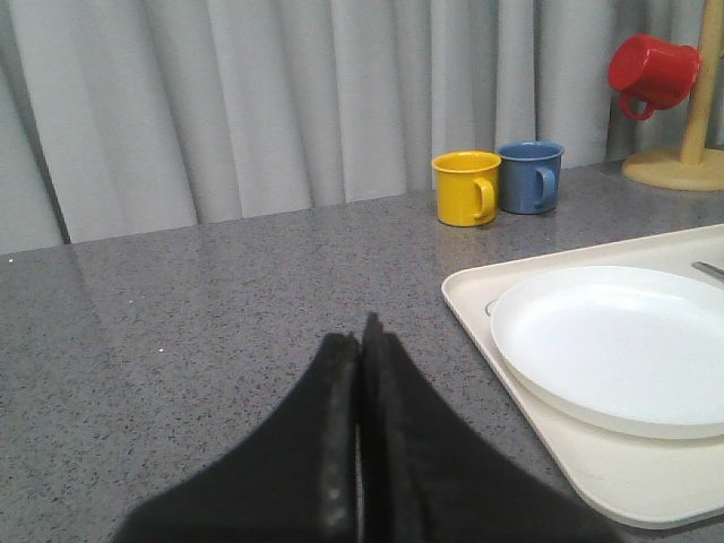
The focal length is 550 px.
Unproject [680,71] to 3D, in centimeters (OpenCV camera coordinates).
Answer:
(35.7, -19.6, 63.0)

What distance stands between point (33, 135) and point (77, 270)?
0.584ft

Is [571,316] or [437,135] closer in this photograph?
[571,316]

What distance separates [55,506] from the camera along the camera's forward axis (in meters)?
0.316

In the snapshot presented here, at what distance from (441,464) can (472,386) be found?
12.68 inches

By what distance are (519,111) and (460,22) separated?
5.55 inches

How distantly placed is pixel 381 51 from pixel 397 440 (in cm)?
65.7

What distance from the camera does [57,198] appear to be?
68.4 centimetres

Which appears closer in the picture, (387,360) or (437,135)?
(387,360)

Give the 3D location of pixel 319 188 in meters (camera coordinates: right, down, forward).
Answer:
(-0.058, -0.078, 0.742)

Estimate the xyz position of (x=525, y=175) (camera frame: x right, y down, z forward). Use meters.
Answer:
(0.182, -0.079, 0.623)

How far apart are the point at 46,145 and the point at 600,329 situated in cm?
60.9

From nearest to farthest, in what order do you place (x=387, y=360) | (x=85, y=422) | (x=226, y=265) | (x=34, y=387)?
(x=387, y=360) < (x=85, y=422) < (x=34, y=387) < (x=226, y=265)

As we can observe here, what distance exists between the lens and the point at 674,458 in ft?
1.004

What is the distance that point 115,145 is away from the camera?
65.2 centimetres

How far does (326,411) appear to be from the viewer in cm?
8.4

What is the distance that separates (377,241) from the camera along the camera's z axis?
0.616m

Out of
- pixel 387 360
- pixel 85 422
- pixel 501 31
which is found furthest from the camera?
pixel 501 31

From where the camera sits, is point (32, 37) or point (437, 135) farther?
point (437, 135)

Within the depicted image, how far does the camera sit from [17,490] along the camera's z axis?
0.329 m

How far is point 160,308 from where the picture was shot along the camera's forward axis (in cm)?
51.8

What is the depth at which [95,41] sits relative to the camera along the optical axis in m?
0.609

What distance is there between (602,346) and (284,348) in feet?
0.780
